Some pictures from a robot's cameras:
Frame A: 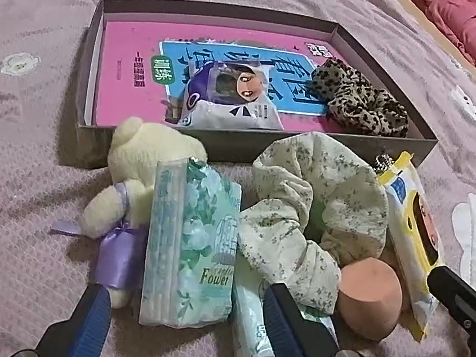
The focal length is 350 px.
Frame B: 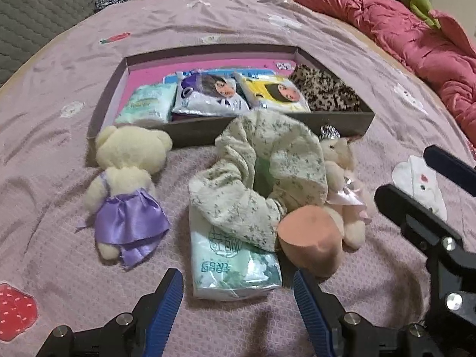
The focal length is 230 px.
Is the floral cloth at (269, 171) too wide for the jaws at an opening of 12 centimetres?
No.
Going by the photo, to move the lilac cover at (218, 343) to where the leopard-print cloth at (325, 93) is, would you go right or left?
right
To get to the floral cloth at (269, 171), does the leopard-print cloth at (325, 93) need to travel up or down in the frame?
down
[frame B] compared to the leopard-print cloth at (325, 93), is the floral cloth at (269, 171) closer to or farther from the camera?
closer
